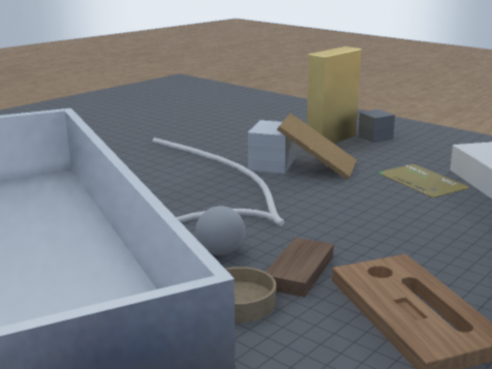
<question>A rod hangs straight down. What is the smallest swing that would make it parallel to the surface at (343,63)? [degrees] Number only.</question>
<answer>0</answer>
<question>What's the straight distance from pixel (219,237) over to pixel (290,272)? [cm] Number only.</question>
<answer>6.6</answer>
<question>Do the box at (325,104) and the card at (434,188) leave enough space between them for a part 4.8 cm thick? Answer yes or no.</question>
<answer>Yes.</answer>
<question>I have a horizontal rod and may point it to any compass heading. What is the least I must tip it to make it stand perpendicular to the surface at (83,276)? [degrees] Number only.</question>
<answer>90</answer>
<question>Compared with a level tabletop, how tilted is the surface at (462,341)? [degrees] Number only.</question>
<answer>0</answer>
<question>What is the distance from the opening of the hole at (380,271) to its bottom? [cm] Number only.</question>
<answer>0.8</answer>
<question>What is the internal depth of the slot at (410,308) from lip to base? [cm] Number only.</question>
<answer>0.4</answer>
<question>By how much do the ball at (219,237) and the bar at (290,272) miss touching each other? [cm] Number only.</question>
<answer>3.5</answer>
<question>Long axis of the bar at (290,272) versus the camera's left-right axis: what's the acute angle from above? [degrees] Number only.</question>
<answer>66</answer>
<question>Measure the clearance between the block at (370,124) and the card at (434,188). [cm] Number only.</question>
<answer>9.0</answer>
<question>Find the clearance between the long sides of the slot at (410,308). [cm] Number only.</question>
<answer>1.1</answer>
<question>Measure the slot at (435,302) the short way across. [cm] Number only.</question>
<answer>1.4</answer>
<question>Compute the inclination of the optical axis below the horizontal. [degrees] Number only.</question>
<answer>21</answer>
